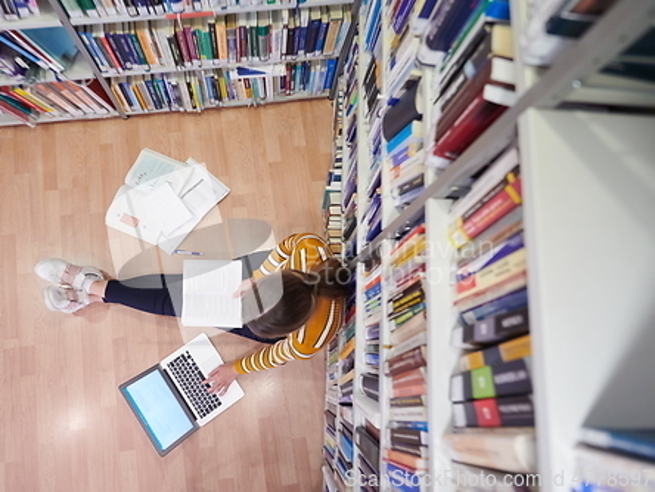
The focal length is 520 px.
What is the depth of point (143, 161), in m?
2.364
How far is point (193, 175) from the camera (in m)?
2.343
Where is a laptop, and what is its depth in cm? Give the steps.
Pixel: (177, 395)
Edge pixels: (143, 429), (219, 353)
Size in pixels = sqrt((219 - 143)^2 + (429 - 353)^2) = 107 px
Physical size ≈ 43.6 cm
Depth = focal length * physical size / size in pixels = 520 * 43.6 / 107 = 211.9 cm
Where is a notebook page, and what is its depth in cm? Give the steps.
Pixel: (211, 293)
Edge pixels: (211, 260), (211, 325)
Size in pixels = 325 - 260 = 65 px
Physical size ≈ 25.0 cm
Depth = focal length * physical size / size in pixels = 520 * 25.0 / 65 = 200.0 cm
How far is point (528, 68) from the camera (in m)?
0.936
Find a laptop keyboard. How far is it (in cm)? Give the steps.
Pixel: (193, 384)
Edge pixels: (177, 356), (210, 412)
Size in pixels = sqrt((210 - 177)^2 + (412 - 356)^2) = 65 px
Physical size ≈ 26.7 cm
Depth = focal length * physical size / size in pixels = 520 * 26.7 / 65 = 213.6 cm
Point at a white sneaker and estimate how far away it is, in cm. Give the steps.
Pixel: (67, 274)
Edge pixels: (36, 268), (104, 278)
Size in pixels = sqrt((104 - 36)^2 + (278 - 268)^2) = 69 px
Physical size ≈ 29.0 cm
Depth = focal length * physical size / size in pixels = 520 * 29.0 / 69 = 218.6 cm
